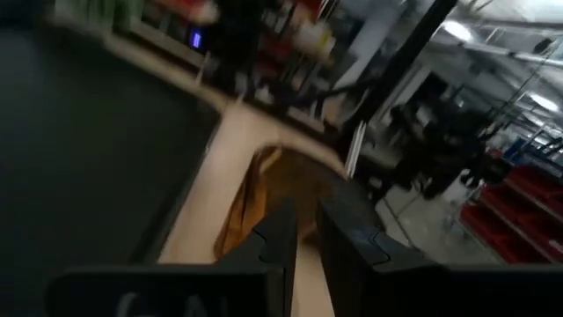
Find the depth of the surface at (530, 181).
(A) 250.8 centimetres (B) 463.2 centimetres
A
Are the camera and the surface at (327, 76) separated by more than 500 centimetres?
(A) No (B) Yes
A
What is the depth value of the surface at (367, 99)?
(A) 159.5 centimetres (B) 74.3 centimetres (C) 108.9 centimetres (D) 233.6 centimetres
B
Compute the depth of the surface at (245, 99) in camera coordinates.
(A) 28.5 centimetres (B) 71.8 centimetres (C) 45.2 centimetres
B
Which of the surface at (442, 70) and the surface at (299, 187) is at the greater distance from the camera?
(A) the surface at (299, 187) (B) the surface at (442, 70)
B
